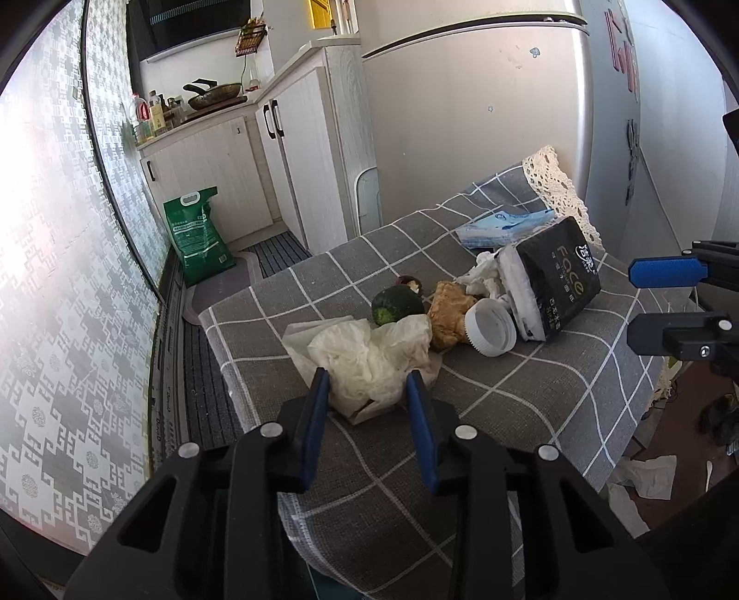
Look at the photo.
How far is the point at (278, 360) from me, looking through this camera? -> 13.4 centimetres.
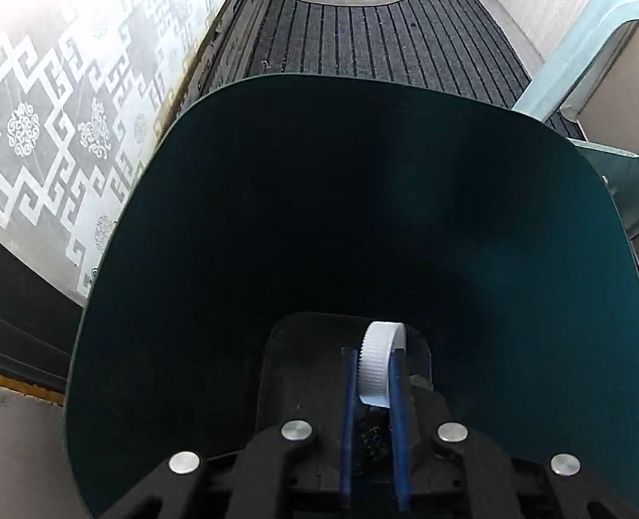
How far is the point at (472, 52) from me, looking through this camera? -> 67.9 centimetres.
